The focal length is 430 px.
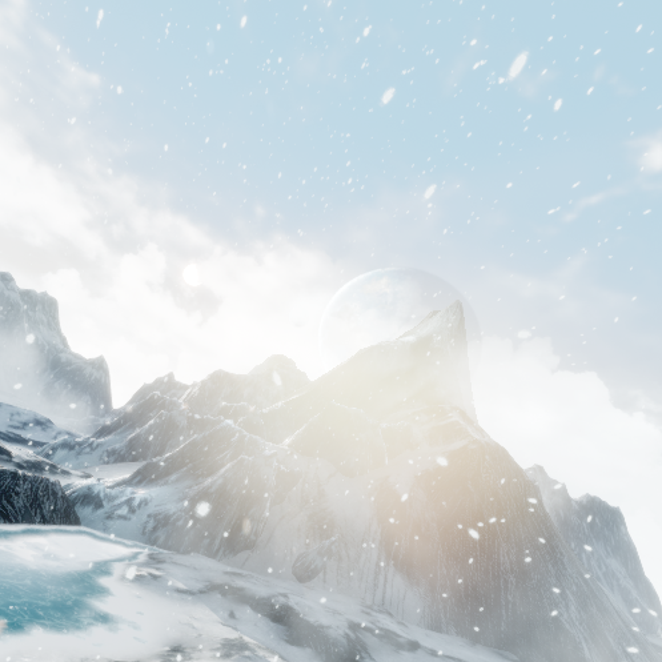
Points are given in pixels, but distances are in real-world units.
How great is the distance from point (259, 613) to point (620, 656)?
1856cm

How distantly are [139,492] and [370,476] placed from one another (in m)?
13.1

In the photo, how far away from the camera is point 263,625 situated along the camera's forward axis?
10168 millimetres

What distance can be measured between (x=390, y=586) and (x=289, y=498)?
643cm

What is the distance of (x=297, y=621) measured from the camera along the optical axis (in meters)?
10.8

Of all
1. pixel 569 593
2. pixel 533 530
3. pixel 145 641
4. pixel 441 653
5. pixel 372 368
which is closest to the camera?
pixel 145 641

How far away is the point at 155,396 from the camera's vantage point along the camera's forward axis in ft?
114

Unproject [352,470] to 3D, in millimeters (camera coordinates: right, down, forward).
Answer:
(1205, 8533, 24959)

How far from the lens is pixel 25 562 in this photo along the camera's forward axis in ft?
32.5

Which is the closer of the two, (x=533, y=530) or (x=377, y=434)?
(x=533, y=530)

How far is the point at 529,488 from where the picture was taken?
2585 centimetres

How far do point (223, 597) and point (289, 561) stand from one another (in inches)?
277

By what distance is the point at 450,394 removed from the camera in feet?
137

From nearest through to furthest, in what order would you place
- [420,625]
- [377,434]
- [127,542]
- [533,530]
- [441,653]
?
[441,653]
[127,542]
[420,625]
[533,530]
[377,434]

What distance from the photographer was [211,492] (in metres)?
18.1

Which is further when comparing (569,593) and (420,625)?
(569,593)

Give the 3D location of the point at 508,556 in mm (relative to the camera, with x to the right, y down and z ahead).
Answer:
(8520, 11090, 20591)

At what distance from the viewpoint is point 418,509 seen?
73.3 ft

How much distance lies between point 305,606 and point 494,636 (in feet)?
34.7

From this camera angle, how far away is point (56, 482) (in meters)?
14.0

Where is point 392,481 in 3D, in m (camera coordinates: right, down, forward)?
(3.42, 8.77, 24.00)

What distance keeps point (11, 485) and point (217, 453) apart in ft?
32.6

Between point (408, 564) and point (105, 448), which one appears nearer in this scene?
point (408, 564)
